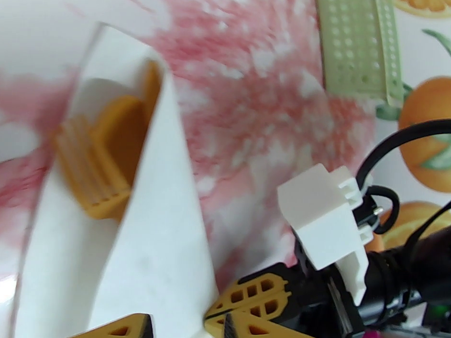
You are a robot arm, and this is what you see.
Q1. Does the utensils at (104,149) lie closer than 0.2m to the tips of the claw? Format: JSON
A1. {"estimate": true}

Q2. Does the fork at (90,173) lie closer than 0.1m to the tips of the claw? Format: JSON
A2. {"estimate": true}

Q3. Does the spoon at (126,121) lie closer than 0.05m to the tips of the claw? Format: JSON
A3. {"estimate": false}

